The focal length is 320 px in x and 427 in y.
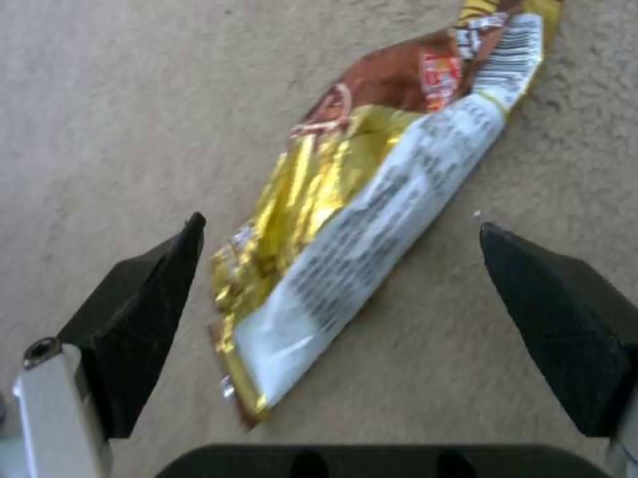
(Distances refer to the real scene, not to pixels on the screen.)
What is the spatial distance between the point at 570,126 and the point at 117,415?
166 mm

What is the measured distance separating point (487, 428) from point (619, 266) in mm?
64

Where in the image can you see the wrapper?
(372, 219)

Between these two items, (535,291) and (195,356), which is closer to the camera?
(535,291)

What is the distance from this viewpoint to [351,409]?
13.9 cm

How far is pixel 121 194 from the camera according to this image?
0.196 m

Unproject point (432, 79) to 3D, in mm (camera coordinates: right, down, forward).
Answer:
(46, -49, 133)

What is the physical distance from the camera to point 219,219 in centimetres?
17.2

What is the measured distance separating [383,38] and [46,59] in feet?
0.857

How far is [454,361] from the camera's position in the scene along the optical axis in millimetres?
129

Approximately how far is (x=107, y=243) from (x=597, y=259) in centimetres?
24.0

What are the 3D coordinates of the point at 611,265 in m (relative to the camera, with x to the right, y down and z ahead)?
(0.104, 0.007, 0.115)

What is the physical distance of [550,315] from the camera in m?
0.087

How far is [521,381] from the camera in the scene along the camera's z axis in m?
0.120

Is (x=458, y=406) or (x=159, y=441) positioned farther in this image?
(x=159, y=441)

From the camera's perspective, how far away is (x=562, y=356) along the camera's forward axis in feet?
0.275

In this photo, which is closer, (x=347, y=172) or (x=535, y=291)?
(x=535, y=291)

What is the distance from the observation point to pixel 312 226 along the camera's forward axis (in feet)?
0.435
